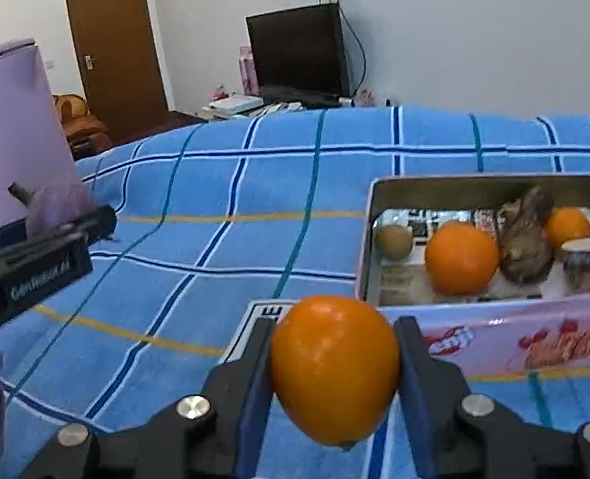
Of the two, the point at (145, 97) and the point at (475, 39), which one is farther back?
Answer:
the point at (145, 97)
Of the two, the point at (549, 87) and the point at (505, 367), which one is farther back?
Answer:
the point at (549, 87)
Of the two, the point at (507, 55) and the point at (268, 467), which one is farther back?
Answer:
the point at (507, 55)
what depth is the point at (233, 302) at
In m, please.
Answer:
0.278 m
What is the Euclidean distance between the point at (549, 87) and the point at (233, 302)? In m, please.
Answer:
1.291 m
Between the point at (268, 467) and the point at (145, 97), what's the distance? In m, please.
Answer:
4.667 m
